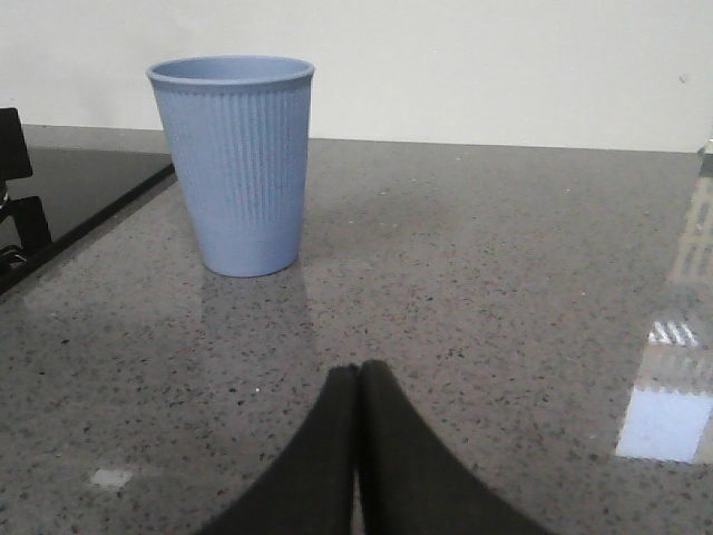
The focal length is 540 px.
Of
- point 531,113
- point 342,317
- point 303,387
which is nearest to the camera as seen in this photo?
point 303,387

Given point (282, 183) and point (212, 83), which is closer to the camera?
point (212, 83)

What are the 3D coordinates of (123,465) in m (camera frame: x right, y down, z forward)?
(-0.080, 0.071, 0.186)

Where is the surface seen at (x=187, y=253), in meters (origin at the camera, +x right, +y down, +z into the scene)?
(-0.104, -0.001, 0.328)

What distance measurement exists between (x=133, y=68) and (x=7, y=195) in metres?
0.229

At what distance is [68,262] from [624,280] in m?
0.315

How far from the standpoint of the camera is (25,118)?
1.975ft

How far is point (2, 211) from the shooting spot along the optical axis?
0.369m

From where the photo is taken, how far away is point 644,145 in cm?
52.4

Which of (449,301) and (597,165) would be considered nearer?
(449,301)

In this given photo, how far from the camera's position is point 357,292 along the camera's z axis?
28.9 cm

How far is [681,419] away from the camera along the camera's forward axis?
0.684 ft

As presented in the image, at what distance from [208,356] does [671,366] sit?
0.200 meters

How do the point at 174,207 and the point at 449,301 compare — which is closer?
the point at 449,301

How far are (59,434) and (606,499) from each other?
0.621ft

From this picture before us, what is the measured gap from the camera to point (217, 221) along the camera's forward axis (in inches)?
11.09

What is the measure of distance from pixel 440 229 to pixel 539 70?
0.239m

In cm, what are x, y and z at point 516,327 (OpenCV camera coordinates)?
(7.5, 3.4, 26.2)

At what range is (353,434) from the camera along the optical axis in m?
0.085

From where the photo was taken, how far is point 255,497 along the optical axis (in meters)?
0.063

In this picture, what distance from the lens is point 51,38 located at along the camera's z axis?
0.558m

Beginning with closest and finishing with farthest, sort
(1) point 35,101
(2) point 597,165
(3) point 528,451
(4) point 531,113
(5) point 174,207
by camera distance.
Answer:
1. (3) point 528,451
2. (5) point 174,207
3. (2) point 597,165
4. (4) point 531,113
5. (1) point 35,101

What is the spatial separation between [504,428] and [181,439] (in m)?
0.118
